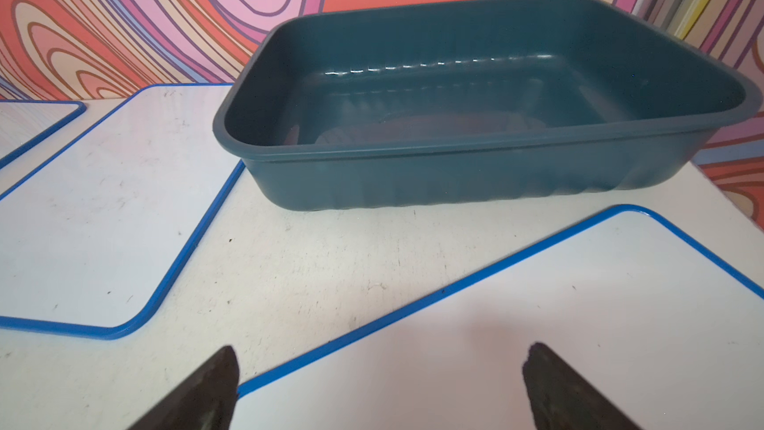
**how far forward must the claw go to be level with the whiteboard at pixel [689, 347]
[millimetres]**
Around 45 millimetres

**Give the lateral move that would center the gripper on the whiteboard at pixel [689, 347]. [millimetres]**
Right by 160 millimetres

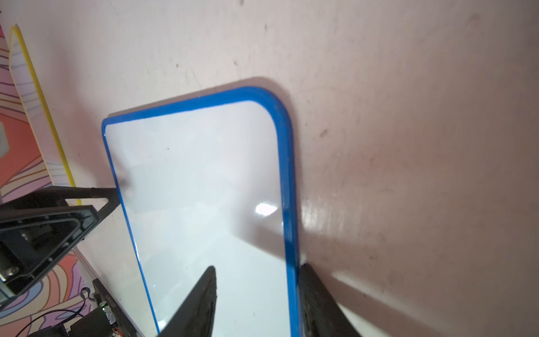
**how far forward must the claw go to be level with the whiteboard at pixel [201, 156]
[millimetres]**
Around 45 millimetres

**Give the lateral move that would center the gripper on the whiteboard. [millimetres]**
Left by 38 millimetres

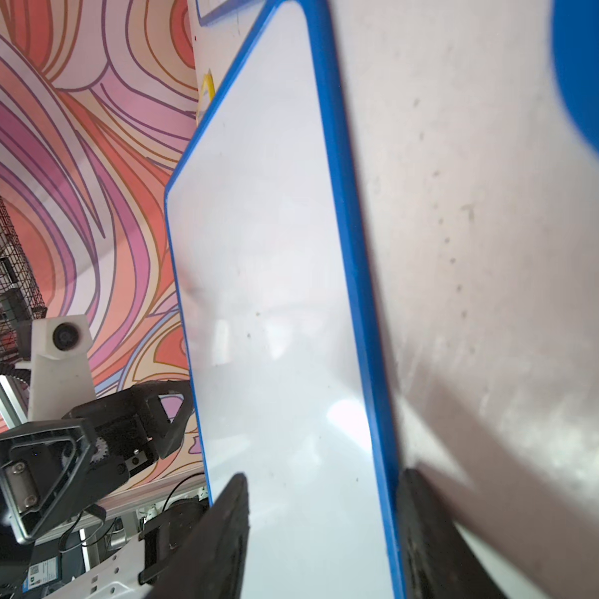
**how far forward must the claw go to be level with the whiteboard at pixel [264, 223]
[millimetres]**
Around 73 millimetres

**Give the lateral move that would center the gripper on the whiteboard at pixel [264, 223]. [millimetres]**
Left by 27 millimetres

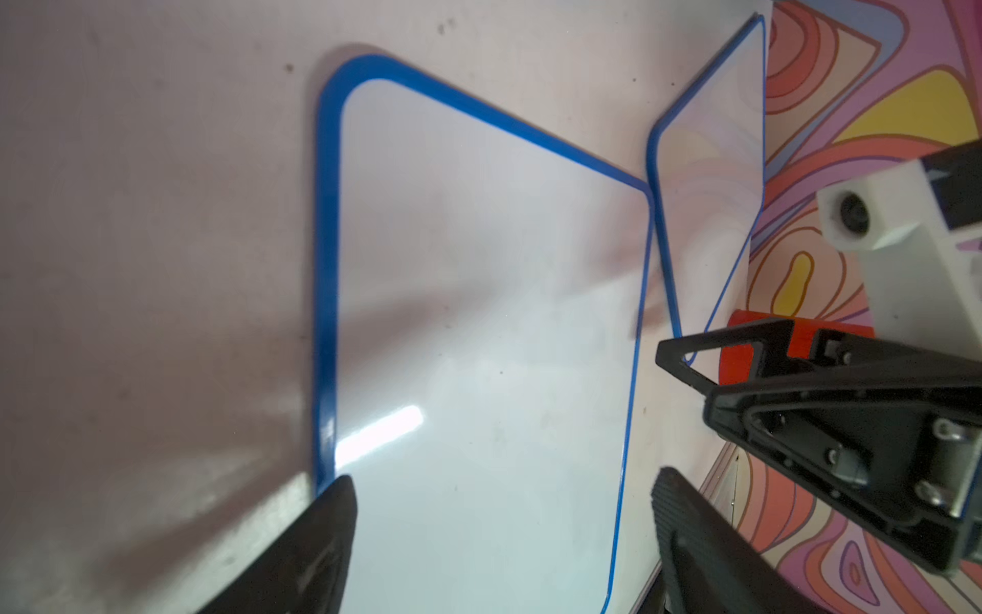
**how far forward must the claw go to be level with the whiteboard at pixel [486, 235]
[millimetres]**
Around 70 millimetres

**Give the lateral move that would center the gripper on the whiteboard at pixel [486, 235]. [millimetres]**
Left by 3 millimetres

